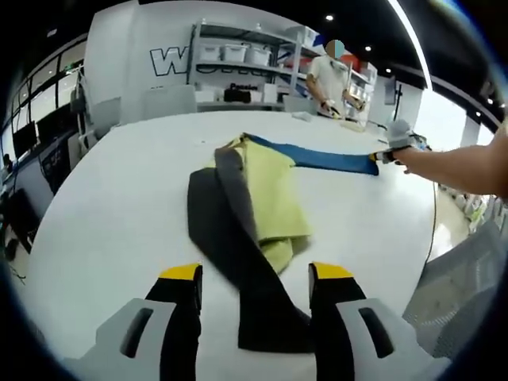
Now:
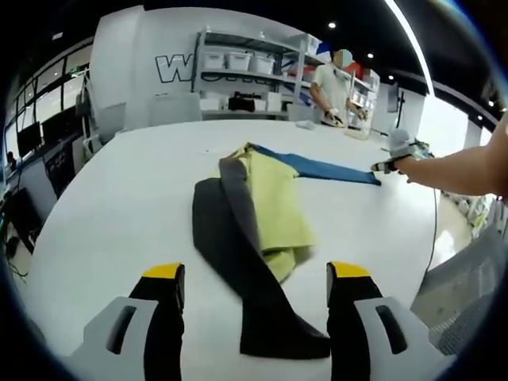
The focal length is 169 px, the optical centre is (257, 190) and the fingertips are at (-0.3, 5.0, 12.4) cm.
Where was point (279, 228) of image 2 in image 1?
[276, 218]
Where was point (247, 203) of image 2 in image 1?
[243, 193]
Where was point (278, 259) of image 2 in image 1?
[275, 249]
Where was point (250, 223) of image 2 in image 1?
[246, 213]
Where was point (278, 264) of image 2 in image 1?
[275, 254]
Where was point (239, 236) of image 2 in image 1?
[235, 227]
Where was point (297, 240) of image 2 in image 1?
[294, 230]
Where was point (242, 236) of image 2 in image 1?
[238, 227]
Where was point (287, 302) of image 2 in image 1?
[285, 294]
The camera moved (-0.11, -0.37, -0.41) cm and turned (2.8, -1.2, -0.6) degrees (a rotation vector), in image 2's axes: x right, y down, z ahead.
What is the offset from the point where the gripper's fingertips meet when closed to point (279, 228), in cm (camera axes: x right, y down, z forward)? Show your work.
Same point in image 1: (276, 218)
Lens distortion: small
Without the rotation = (276, 218) rotated by (-2.8, 1.2, 0.6) degrees = (279, 227)
Disparity in y = 227 - 228 = -1 px, too small to triangulate
Depth by eye ≈ 20.4 cm
Right of the camera = (x - centre x) · depth / focal length = (279 - 257) · 20.4 / 169 = 2.7 cm
Down from the camera = (y - centre y) · depth / focal length = (228 - 190) · 20.4 / 169 = 4.6 cm
From the fingertips = (right, down, depth) - fingertips = (2.7, 4.6, 20.4) - (-0.3, 5.0, 12.4) = (3.0, -0.4, 8.0) cm
Between the fingers? no
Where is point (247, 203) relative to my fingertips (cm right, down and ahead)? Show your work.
Same point in image 1: (243, 193)
Lens distortion: small
Without the rotation = (243, 193) rotated by (-2.8, 1.2, 0.6) degrees = (246, 201)
Disparity in y = 201 - 203 = -2 px, too small to triangulate
Depth by eye ≈ 24.2 cm
Right of the camera = (x - centre x) · depth / focal length = (247 - 257) · 24.2 / 169 = -1.4 cm
Down from the camera = (y - centre y) · depth / focal length = (203 - 190) · 24.2 / 169 = 1.9 cm
From the fingertips = (right, down, depth) - fingertips = (-1.4, 1.9, 24.2) - (-0.3, 5.0, 12.4) = (-1.1, -3.1, 11.8) cm
Between the fingers? no
